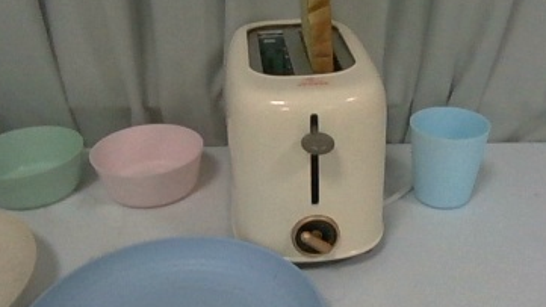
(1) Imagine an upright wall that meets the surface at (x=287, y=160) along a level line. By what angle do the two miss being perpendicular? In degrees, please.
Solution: roughly 87 degrees
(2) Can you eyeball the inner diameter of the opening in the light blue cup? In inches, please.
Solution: roughly 3 inches
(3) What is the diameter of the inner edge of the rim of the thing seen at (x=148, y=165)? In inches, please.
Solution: roughly 4 inches
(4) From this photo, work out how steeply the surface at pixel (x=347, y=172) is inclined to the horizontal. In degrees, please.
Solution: roughly 87 degrees
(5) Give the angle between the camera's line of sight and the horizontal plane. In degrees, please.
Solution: roughly 28 degrees
